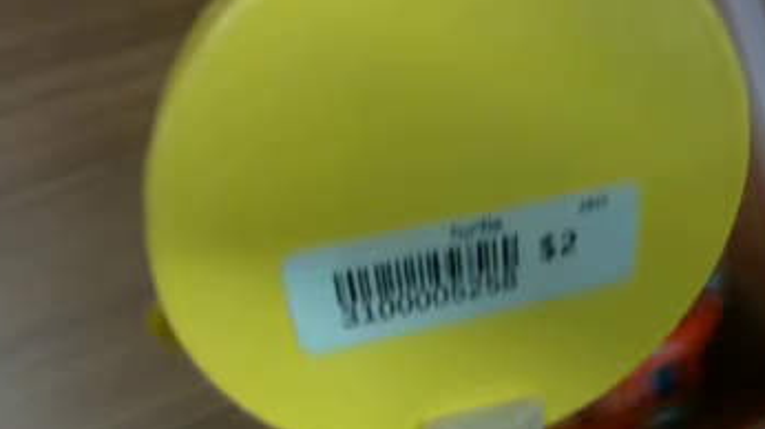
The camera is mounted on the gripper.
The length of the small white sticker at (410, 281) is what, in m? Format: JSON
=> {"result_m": 0.030}
